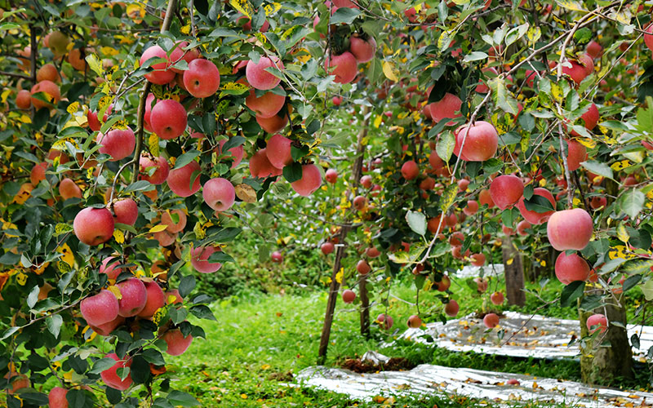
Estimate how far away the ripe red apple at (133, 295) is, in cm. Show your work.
Endpoints: (132, 277), (132, 316)
Actual size ≈ 9.1 cm
Apparent size = 316 - 277 = 39 px
Focal length ≈ 1700 px
Distance from the camera = focal length × actual size / apparent size = 1700 × 9.1 / 39 = 396.7 cm
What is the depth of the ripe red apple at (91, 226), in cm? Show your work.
Endpoints: (72, 226), (114, 226)
Actual size ≈ 9.6 cm
Apparent size = 114 - 72 = 42 px
Distance from the camera = focal length × actual size / apparent size = 1700 × 9.6 / 42 = 388.6 cm
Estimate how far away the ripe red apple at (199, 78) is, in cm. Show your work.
Endpoints: (201, 58), (201, 98)
Actual size ≈ 9.2 cm
Apparent size = 98 - 58 = 40 px
Distance from the camera = focal length × actual size / apparent size = 1700 × 9.2 / 40 = 391.0 cm
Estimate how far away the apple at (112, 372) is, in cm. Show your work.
Endpoints: (115, 353), (115, 389)
Actual size ≈ 8.4 cm
Apparent size = 389 - 353 = 36 px
Distance from the camera = focal length × actual size / apparent size = 1700 × 8.4 / 36 = 396.7 cm
